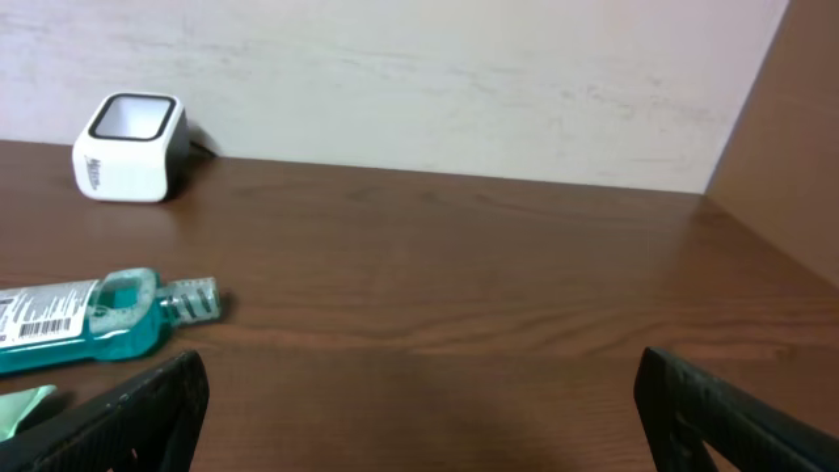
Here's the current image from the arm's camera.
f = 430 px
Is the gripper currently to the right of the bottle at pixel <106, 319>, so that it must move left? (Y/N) Y
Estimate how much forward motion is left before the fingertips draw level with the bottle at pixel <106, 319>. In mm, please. 144 mm ahead.
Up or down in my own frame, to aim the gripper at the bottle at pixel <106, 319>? Shift down.
